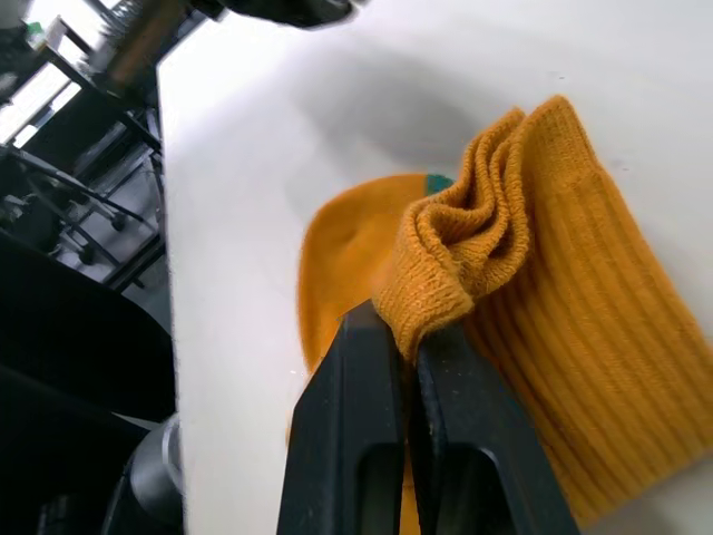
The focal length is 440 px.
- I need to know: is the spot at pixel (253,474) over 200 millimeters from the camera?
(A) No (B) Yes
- A
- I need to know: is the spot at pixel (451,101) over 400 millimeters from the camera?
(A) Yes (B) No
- B
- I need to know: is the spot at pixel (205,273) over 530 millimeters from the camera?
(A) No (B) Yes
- A
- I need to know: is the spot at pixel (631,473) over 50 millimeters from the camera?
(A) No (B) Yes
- B
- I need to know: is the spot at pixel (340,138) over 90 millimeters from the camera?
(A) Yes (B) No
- A
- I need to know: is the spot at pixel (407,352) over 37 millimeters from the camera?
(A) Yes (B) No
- A
